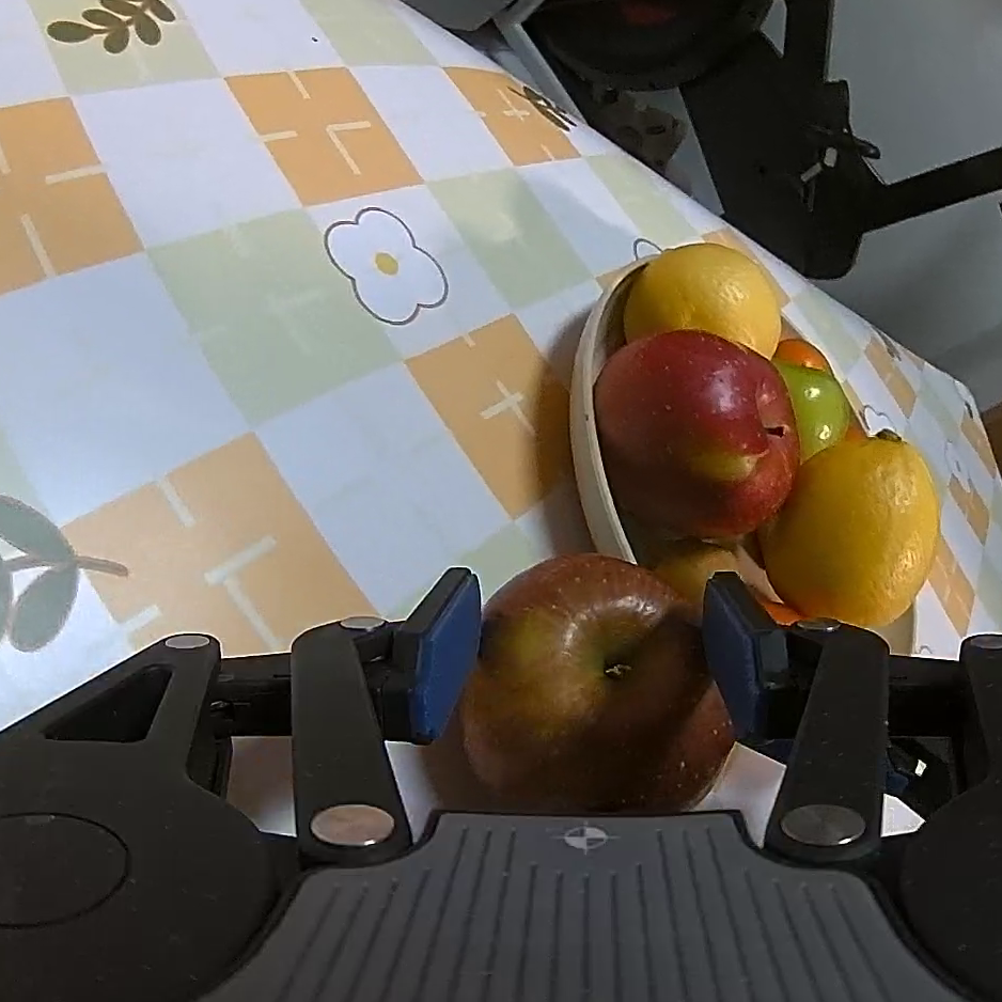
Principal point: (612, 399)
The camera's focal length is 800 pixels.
(1) position of the yellow citrus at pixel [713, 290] wrt camera, x right, y up, z backward, units millimeters?
Solution: (40, 37, -254)
